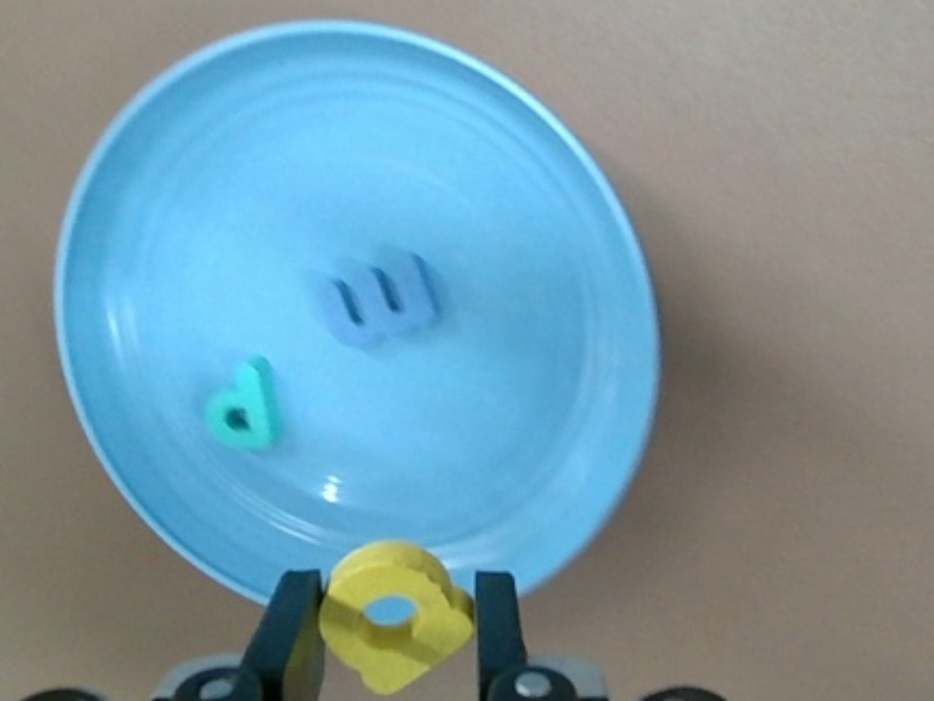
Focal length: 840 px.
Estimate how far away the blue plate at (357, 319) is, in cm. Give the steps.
Real size: about 19.4 cm
Opposite edges: (56, 320), (650, 296)
Size in the image = sqrt((650 - 56)^2 + (320 - 296)^2) = 594 px
Depth = focal length * real size / size in the image = 840 * 19.4 / 594 = 27.4 cm
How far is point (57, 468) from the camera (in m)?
0.329
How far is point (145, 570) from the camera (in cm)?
33.2
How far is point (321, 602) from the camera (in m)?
0.155
